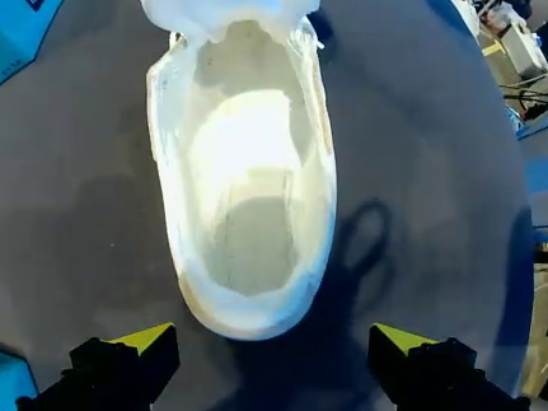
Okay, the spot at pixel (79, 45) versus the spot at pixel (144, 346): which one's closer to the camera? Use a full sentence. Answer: Looking at the spot at pixel (79, 45) and the spot at pixel (144, 346), what sits nearer the lens is the spot at pixel (144, 346).
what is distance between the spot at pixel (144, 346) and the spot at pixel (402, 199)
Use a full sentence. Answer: The straight-line distance between the spot at pixel (144, 346) and the spot at pixel (402, 199) is 0.218 meters.
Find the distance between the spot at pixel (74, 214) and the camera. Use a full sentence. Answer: The range from the camera to the spot at pixel (74, 214) is 0.204 meters.
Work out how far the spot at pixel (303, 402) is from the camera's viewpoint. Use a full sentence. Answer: Relative to the camera, the spot at pixel (303, 402) sits at a depth of 0.188 meters.
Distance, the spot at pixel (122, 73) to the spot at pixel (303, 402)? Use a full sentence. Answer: The Euclidean distance from the spot at pixel (122, 73) to the spot at pixel (303, 402) measures 0.365 meters.
